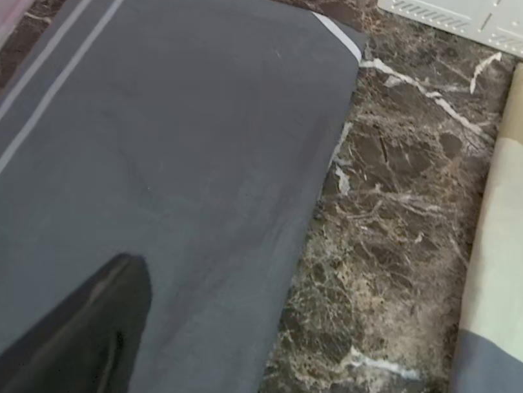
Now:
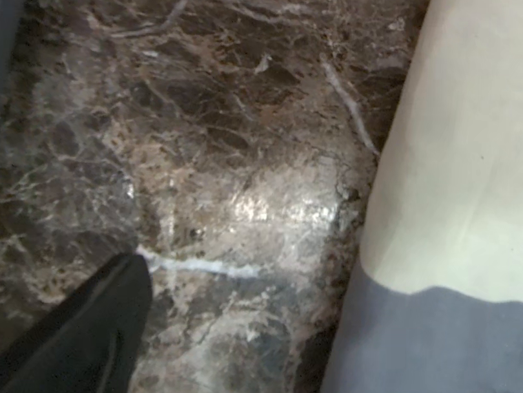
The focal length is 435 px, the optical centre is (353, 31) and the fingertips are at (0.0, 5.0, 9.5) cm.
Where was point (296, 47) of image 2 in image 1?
[436, 229]
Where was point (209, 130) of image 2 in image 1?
[391, 274]
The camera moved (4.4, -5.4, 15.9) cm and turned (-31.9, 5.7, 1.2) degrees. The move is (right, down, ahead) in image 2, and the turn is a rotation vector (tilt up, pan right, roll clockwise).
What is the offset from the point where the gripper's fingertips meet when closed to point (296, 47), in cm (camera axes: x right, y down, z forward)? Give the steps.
Same point in image 1: (436, 229)
Lens distortion: small
With the camera's turn undone = (436, 229) rotated by (31.9, -5.7, -1.2) degrees = (387, -28)
Disparity in x = 387 - 296 = 91 px
Pixels from centre = 387 - 353 = 34 px
Depth = (focal length × move right - pixels from centre × move ahead) / disparity = (435 × 4.4 - 34 × 15.9) / 91 = (1914 - 540.6) / 91 = 1373.4 / 91 = 15.1 cm
Right of the camera = (x - centre x) × depth / focal length = (296 - 353) × 15.1 / 435 = -2.0 cm
Down from the camera = (y - centre y) × depth / focal length = (47 - 31) × 15.1 / 435 = 0.6 cm
From the fingertips = (right, down, depth) - fingertips = (-2.0, 0.6, 15.1) - (0.0, 5.0, 9.5) = (-2.0, -4.4, 5.6) cm
Between the fingers? no
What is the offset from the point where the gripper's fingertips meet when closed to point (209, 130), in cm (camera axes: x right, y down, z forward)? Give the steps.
Same point in image 1: (391, 274)
Lens distortion: small
With the camera's turn undone = (391, 274) rotated by (31.9, -5.7, -1.2) degrees = (347, 10)
Disparity in x = 347 - 209 = 138 px
Pixels from centre = 347 - 353 = -6 px
Depth = (focal length × move right - pixels from centre × move ahead) / disparity = (435 × 4.4 - (-6) × 15.9) / 138 = (1914 - (-95.4)) / 138 = 2009.4 / 138 = 14.6 cm
Right of the camera ≈ -4.8 cm
Down from the camera ≈ 3.1 cm
From the fingertips = (right, down, depth) - fingertips = (-4.8, 3.1, 14.6) - (0.0, 5.0, 9.5) = (-4.8, -1.9, 5.1) cm
Between the fingers? no
